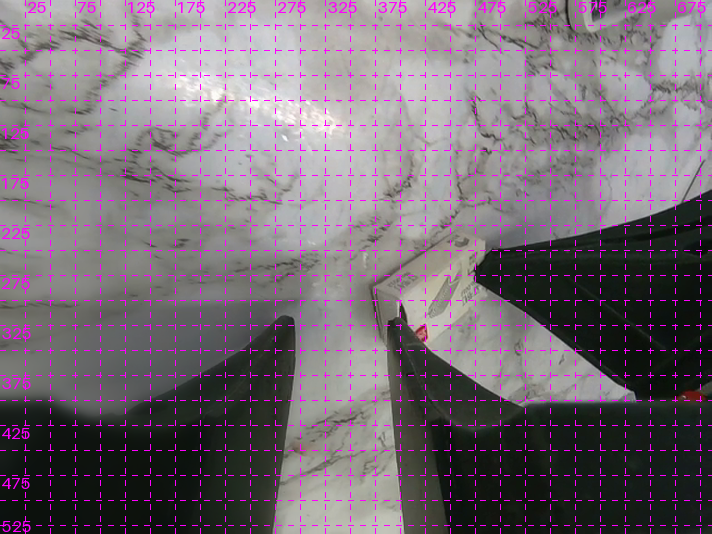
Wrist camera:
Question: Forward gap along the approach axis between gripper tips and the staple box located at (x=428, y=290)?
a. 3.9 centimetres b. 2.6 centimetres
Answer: b.

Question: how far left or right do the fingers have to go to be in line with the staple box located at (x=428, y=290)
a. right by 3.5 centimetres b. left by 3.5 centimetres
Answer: a.

